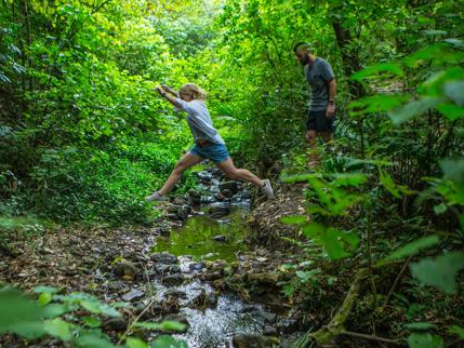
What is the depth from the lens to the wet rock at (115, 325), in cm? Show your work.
Edges: (103, 324), (127, 324)
Physical size across the line of sight: about 16.9 cm
Apparent size = 127 - 103 = 24 px
Focal length: about 350 px
Depth = focal length * physical size / apparent size = 350 * 16.9 / 24 = 246.5 cm
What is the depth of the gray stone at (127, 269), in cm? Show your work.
Edges: (113, 269), (139, 269)
Physical size across the line of sight: about 25.7 cm
Apparent size = 139 - 113 = 26 px
Depth = focal length * physical size / apparent size = 350 * 25.7 / 26 = 346.0 cm
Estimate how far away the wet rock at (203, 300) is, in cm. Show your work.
Edges: (192, 300), (217, 300)
Physical size across the line of sight: about 21.6 cm
Apparent size = 217 - 192 = 25 px
Depth = focal length * physical size / apparent size = 350 * 21.6 / 25 = 302.4 cm
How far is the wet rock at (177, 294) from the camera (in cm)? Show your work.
Edges: (165, 292), (186, 295)
Physical size across the line of sight: about 19.1 cm
Apparent size = sqrt((186 - 165)^2 + (295 - 292)^2) = 21 px
Depth = focal length * physical size / apparent size = 350 * 19.1 / 21 = 318.3 cm
